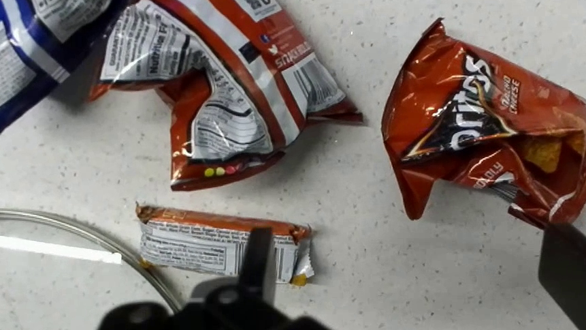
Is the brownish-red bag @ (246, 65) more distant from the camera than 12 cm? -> yes
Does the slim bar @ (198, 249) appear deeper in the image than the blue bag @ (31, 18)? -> yes
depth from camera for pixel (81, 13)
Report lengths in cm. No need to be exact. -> 30 cm
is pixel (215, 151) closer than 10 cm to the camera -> no
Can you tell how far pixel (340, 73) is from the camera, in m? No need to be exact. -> 0.33 m
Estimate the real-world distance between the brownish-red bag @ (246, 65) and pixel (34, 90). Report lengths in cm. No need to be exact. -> 13 cm
